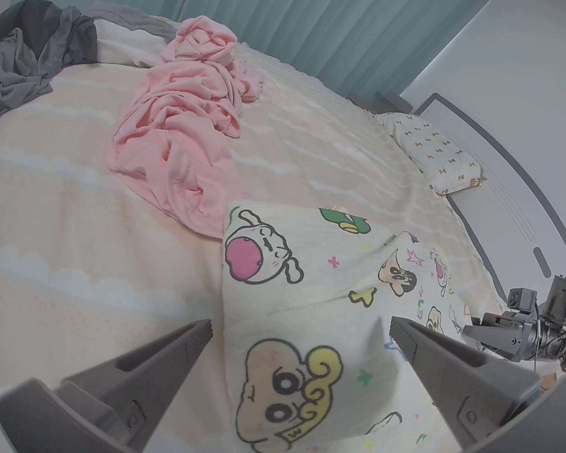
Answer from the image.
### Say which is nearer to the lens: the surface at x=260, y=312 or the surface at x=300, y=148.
the surface at x=260, y=312

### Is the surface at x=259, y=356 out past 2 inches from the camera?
yes

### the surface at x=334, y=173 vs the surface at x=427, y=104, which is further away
the surface at x=427, y=104

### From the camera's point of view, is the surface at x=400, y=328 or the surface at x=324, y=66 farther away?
the surface at x=324, y=66

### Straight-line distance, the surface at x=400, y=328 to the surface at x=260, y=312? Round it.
3 inches

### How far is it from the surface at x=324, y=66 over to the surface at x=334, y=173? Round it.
51 inches

